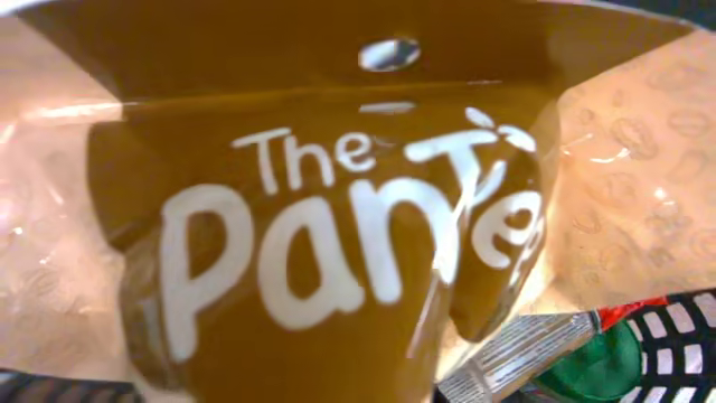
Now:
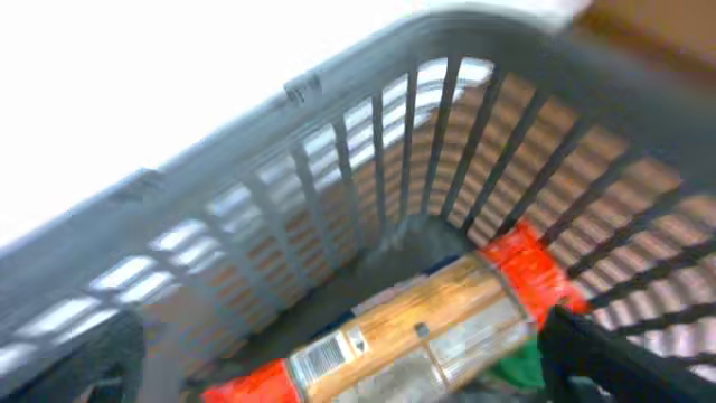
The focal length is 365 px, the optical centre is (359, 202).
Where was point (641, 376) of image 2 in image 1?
on the gripper
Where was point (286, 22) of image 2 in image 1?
out of view
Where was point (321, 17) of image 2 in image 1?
out of view
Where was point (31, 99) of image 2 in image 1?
out of view
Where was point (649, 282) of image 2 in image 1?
out of view
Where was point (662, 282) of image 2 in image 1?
out of view
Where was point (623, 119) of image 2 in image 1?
out of view
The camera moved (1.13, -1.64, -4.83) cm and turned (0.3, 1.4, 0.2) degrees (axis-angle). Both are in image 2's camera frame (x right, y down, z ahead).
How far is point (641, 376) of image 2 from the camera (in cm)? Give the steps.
Same point in image 1: it moves with the camera, so can't triangulate
Depth by eye ≈ 6.5 cm
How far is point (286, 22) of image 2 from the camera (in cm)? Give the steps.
Same point in image 1: out of view, so can't triangulate
Depth by eye ≈ 30.5 cm
